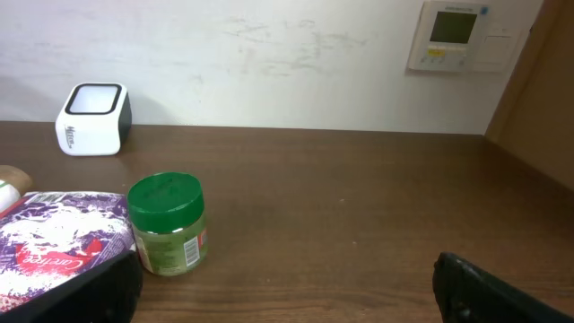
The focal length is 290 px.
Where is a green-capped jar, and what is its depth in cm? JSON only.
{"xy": [166, 206], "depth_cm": 25.4}
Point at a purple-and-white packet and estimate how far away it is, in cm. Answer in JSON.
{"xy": [65, 229], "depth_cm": 24.9}
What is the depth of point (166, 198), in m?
0.26
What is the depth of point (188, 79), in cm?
57.3
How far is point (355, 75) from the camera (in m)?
0.60
